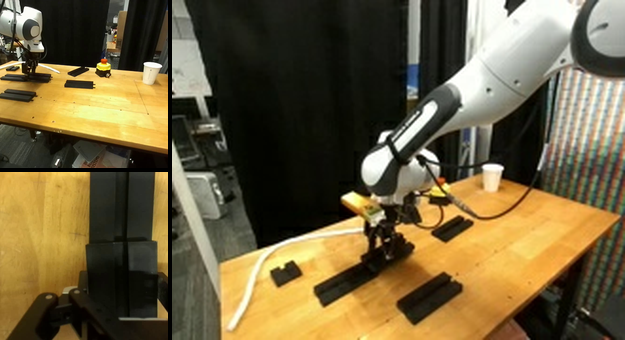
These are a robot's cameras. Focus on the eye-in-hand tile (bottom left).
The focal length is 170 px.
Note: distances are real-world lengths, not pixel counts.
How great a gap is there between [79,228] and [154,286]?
9.6 cm

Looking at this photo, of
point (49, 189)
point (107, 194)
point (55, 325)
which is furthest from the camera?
point (49, 189)

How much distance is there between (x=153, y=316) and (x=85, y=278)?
7.2 centimetres

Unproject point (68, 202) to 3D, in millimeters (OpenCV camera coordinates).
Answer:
(-16, -58, 183)

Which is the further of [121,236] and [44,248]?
[44,248]

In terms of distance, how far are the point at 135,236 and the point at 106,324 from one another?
0.097 meters

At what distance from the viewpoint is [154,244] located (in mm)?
145

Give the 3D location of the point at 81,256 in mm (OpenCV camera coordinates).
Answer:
(-3, 1, 188)

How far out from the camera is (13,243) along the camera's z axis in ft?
0.618

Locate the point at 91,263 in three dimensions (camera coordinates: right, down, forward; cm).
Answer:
(0.7, 0.7, 15.2)

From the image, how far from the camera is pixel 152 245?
0.146 metres

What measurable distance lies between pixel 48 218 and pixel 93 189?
60 mm

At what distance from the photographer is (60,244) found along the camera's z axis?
0.615 ft

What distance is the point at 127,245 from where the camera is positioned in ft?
0.484

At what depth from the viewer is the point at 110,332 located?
0.075 m

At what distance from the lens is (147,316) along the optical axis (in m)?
0.153

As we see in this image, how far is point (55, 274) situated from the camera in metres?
0.190

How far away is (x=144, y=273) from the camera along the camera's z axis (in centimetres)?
14.9

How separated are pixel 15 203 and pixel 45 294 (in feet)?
0.386

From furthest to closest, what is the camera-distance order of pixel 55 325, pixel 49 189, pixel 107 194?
1. pixel 49 189
2. pixel 107 194
3. pixel 55 325

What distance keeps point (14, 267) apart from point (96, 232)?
0.326ft

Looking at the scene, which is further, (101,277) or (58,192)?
(58,192)

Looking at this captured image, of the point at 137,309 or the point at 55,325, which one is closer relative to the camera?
the point at 55,325
